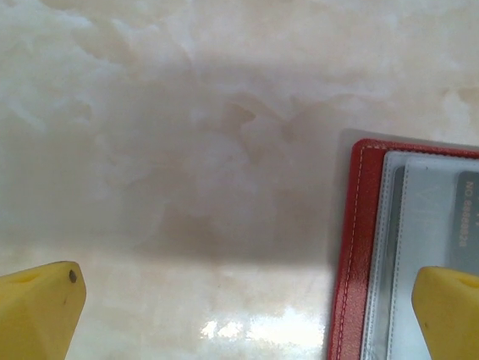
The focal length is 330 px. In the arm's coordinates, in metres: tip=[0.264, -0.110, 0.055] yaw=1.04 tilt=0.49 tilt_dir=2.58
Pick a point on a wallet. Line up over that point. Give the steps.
Wallet: at (426, 205)
Going straight down, the gripper lands at: (246, 246)
Offset right in the picture ≈ 0.072 m
Offset up in the picture ≈ 0.018 m
Picture right, in the arm's axes = (cos(yaw), sin(yaw)) = (cos(1.04), sin(1.04)) = (0.506, 0.862)
Picture up, in the arm's axes = (-sin(yaw), cos(yaw)) = (-0.862, 0.506)
Move = offset right * picture right + offset up * picture up = 0.072 * (0.506, 0.862) + 0.018 * (-0.862, 0.506) = (0.021, 0.071) m
Goal = tip + move = (0.264, -0.110) + (0.021, 0.071) = (0.285, -0.039) m
Length of the move = sqrt(0.021^2 + 0.071^2) = 0.074 m
Lined up before moving (within 0.02 m)? 0.074 >= 0.02, so no
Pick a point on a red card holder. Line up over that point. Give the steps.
Red card holder: at (368, 152)
Going straight down, the gripper lands at: (246, 246)
Offset right in the picture ≈ 0.050 m
Offset up in the picture ≈ 0.040 m
Picture right, in the arm's axes = (cos(yaw), sin(yaw)) = (cos(1.04), sin(1.04)) = (0.506, 0.862)
Picture up, in the arm's axes = (-sin(yaw), cos(yaw)) = (-0.862, 0.506)
Move = offset right * picture right + offset up * picture up = 0.050 * (0.506, 0.862) + 0.040 * (-0.862, 0.506) = (-0.009, 0.063) m
Goal = tip + move = (0.264, -0.110) + (-0.009, 0.063) = (0.255, -0.047) m
Length of the move = sqrt((-0.009)^2 + 0.063^2) = 0.064 m
Lined up before moving (within 0.02 m)? 0.064 >= 0.02, so no
